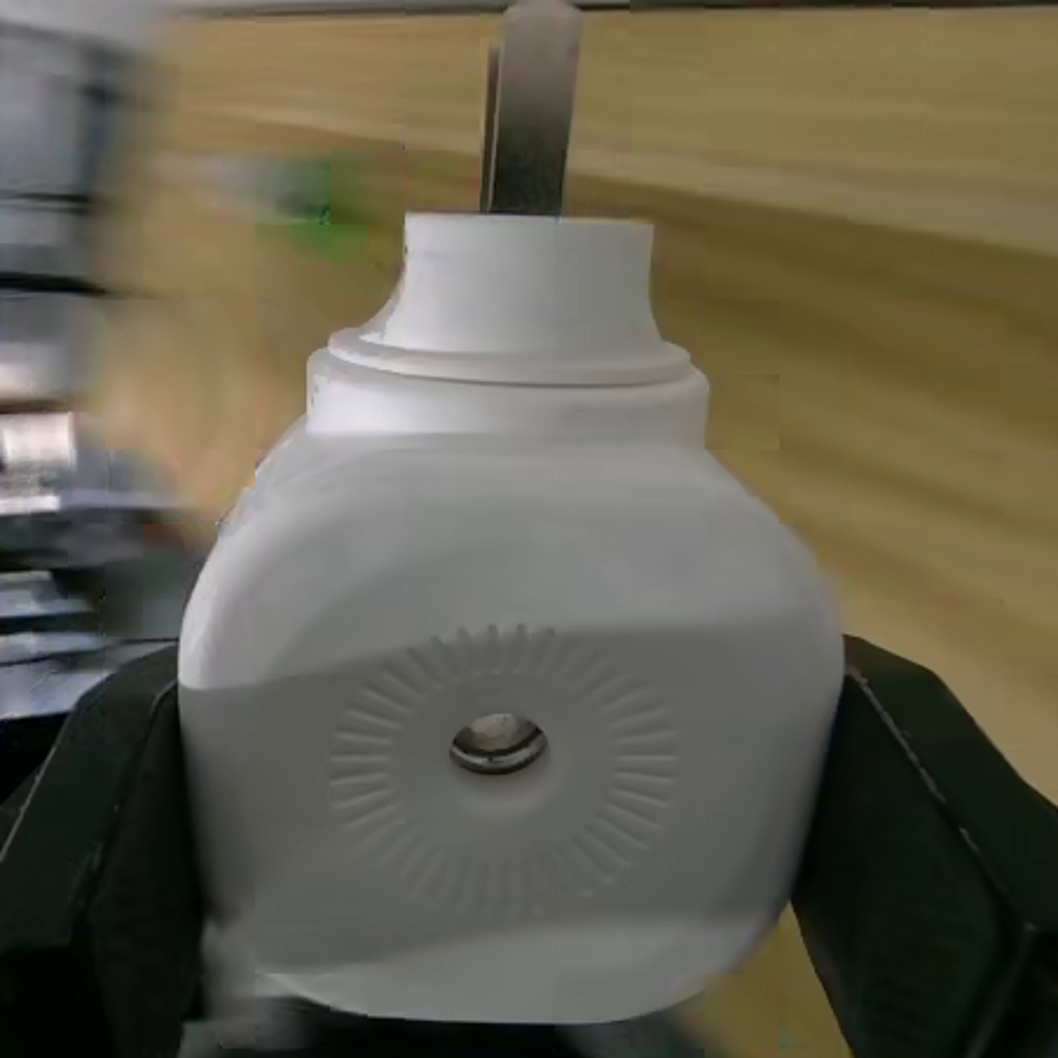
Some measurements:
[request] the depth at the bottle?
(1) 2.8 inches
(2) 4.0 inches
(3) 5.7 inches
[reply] (1)
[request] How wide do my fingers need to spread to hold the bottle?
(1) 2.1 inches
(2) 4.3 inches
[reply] (1)
